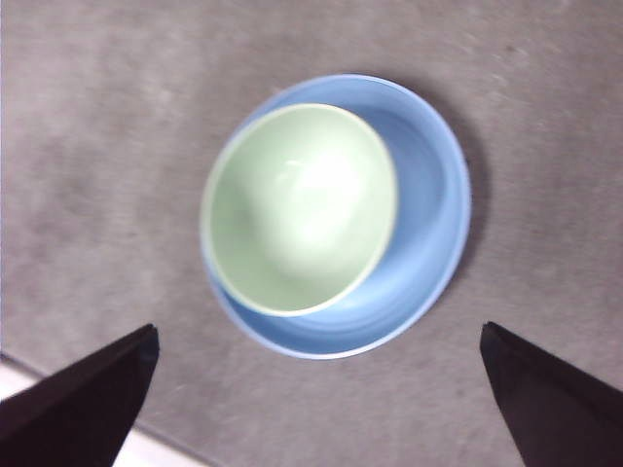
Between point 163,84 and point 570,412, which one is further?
point 163,84

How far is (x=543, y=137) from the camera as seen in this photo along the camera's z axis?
277 mm

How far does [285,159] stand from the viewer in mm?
336

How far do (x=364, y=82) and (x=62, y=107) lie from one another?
0.357 meters

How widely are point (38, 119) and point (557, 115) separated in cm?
51.9

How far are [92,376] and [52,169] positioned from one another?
458 millimetres

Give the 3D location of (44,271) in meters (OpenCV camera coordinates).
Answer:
(-0.281, 0.041, 0.451)

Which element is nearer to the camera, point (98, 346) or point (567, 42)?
point (567, 42)

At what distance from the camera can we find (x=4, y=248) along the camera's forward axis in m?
0.485

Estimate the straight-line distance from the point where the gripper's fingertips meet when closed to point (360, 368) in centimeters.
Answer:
19.2

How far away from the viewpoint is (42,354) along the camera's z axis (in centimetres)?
43.3

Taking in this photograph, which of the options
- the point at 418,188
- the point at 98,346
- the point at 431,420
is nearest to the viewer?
the point at 431,420

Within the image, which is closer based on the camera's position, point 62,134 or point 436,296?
point 436,296

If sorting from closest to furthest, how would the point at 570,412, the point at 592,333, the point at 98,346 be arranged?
the point at 570,412 → the point at 592,333 → the point at 98,346

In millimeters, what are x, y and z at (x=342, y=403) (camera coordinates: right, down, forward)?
(16, 118, 303)

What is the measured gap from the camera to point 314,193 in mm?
334

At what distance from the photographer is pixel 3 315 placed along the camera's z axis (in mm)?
468

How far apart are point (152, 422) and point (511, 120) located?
359mm

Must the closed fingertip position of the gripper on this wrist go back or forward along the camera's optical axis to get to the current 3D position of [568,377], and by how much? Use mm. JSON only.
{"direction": "back", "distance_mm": 35}

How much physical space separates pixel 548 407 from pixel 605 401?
0.55 inches

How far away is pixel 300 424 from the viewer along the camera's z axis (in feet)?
1.026

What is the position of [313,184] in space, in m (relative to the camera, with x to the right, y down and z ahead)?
(-0.004, -0.037, 0.335)

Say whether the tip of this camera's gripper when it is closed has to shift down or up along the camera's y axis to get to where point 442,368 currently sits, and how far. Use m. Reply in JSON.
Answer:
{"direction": "down", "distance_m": 0.057}

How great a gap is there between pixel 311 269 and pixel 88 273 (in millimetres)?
240

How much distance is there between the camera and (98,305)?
0.412m

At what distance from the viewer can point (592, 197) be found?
261 mm

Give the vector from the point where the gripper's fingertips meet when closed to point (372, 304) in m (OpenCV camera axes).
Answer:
(0.035, 0.020, 0.177)
